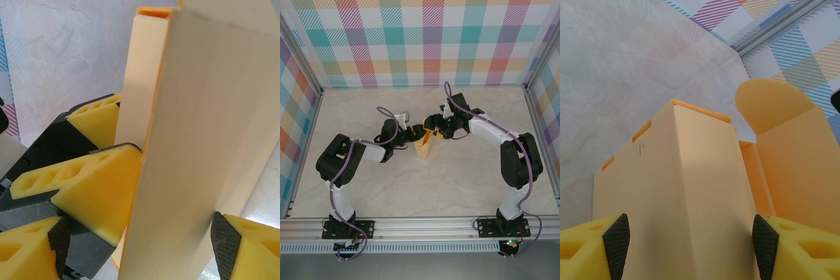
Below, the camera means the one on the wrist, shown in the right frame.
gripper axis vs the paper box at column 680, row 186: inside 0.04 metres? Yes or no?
Yes

